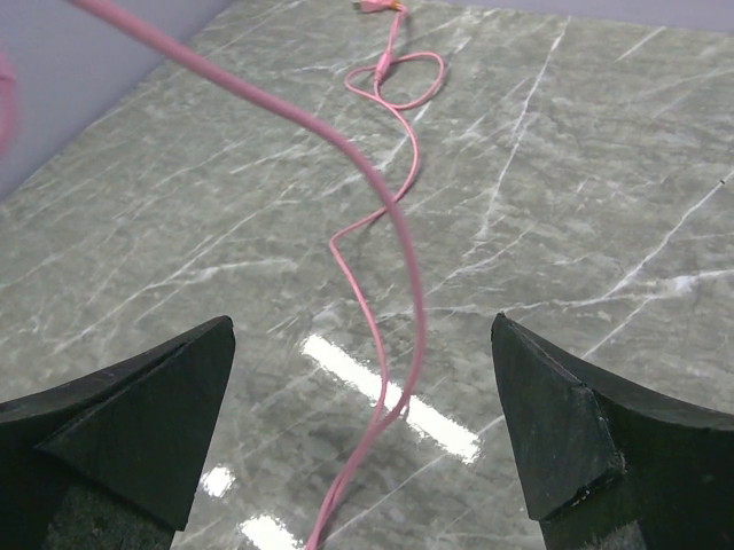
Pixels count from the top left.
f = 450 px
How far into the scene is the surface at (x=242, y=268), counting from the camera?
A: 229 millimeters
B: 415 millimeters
B
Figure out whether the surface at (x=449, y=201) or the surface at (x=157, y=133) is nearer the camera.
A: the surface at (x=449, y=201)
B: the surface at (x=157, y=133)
A
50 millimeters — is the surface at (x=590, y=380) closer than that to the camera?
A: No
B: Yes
A
